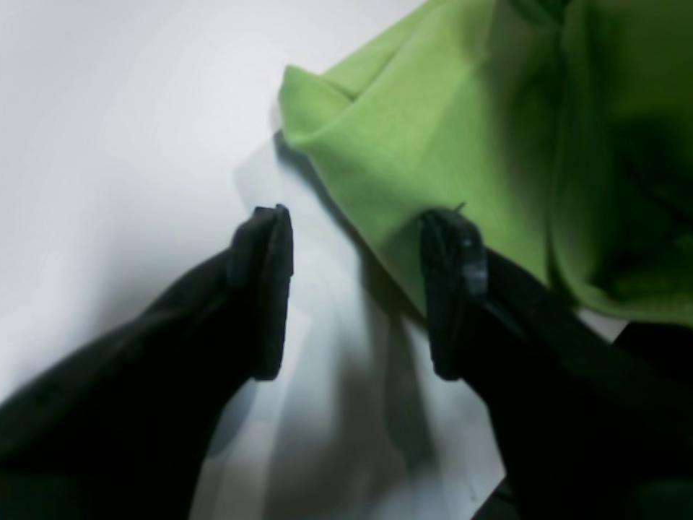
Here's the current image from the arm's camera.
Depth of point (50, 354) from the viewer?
Approximately 3.7 inches
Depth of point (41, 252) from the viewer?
Approximately 3.8 inches
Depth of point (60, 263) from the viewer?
Approximately 3.8 inches
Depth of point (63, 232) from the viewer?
Approximately 3.9 inches
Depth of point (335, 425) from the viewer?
Approximately 4.7 inches
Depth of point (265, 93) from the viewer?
Approximately 5.0 inches
